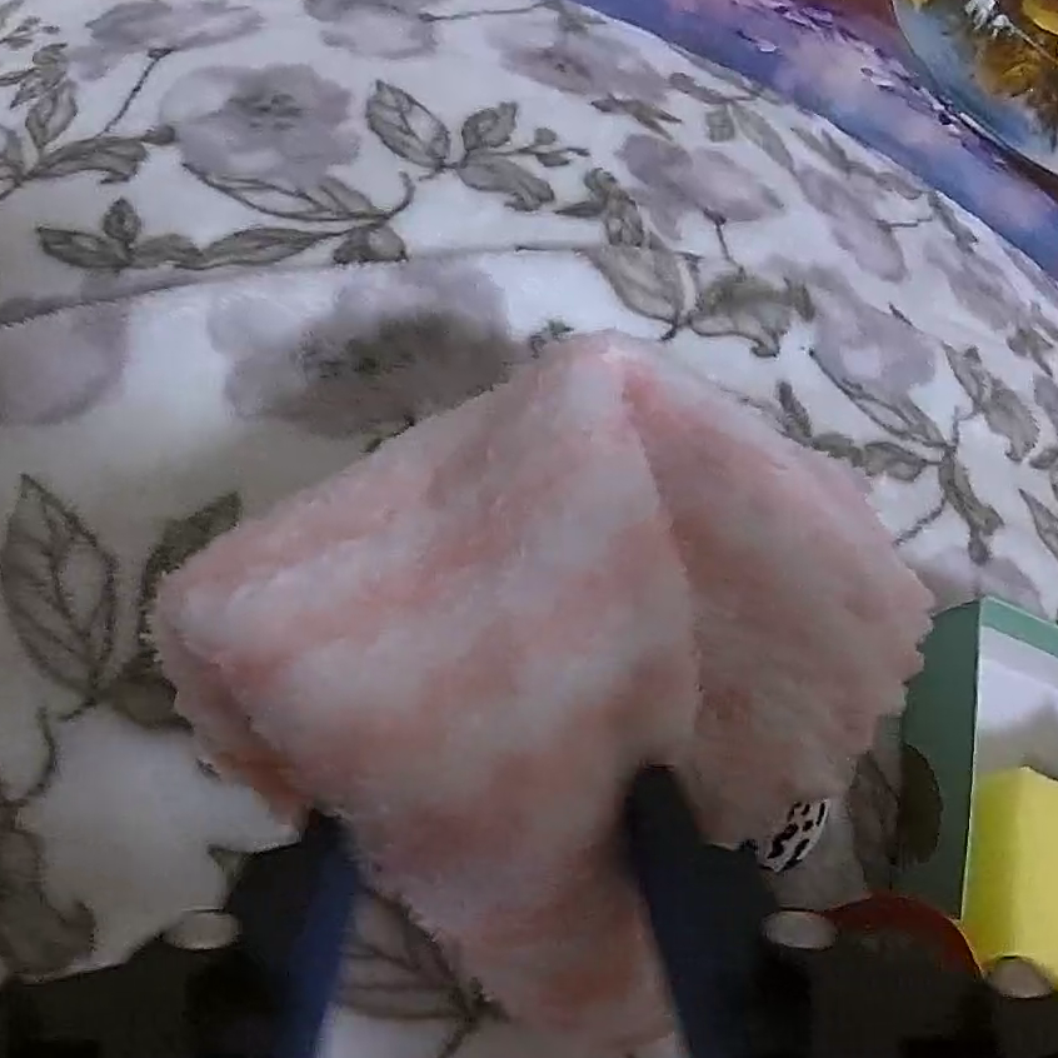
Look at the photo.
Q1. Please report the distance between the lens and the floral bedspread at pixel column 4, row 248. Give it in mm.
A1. Maybe 167 mm.

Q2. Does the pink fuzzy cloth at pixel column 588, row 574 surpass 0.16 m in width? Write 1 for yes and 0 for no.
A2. 0

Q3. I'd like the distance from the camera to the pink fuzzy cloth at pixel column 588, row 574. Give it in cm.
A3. Approximately 11.2 cm.

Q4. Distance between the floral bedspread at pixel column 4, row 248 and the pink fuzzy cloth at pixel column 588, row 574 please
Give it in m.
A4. Just about 0.185 m.

